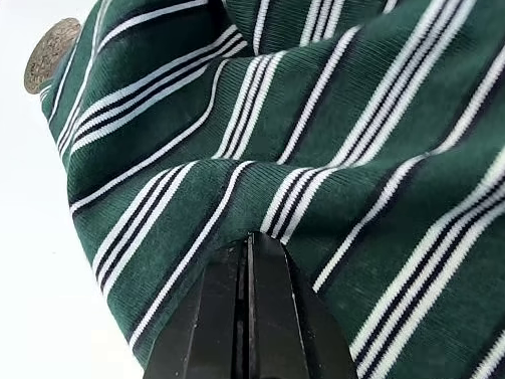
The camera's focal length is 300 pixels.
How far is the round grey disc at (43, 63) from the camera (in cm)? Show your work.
Physical span ≈ 6.7 cm
Opposite edges: (27, 92), (70, 17)
Apparent span = √((70 − 27)² + (92 − 17)²) = 86 px
Distance = focal length × physical span / apparent span = 300 × 6.7 / 86 = 23.4 cm
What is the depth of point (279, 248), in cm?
8.5
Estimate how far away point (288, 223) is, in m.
0.09
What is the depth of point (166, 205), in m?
0.11
